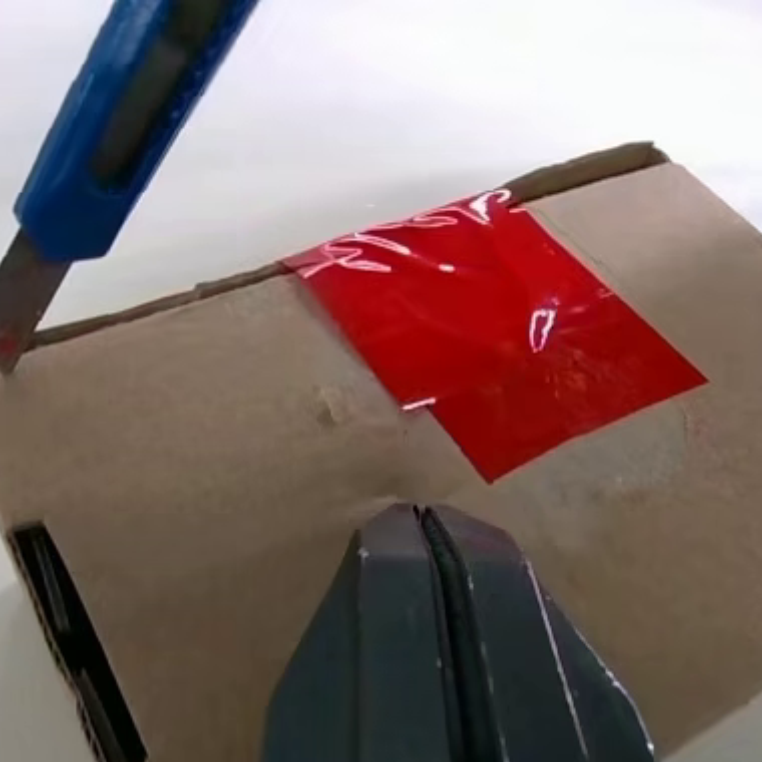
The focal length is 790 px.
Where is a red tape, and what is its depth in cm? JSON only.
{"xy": [506, 331], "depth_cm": 12.6}
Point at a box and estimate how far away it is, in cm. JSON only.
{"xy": [227, 504], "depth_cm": 10.4}
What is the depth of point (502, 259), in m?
0.135
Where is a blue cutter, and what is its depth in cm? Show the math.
Pixel: (115, 121)
Edge pixels: (48, 133), (142, 191)
Apparent size = √((142 − 48)² + (191 − 133)²) = 110 px
True size ≈ 1.2 cm
Depth = focal length × true size ÷ apparent size = 790 × 1.2 ÷ 110 = 8.6 cm
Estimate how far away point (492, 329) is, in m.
0.126
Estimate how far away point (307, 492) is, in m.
0.107
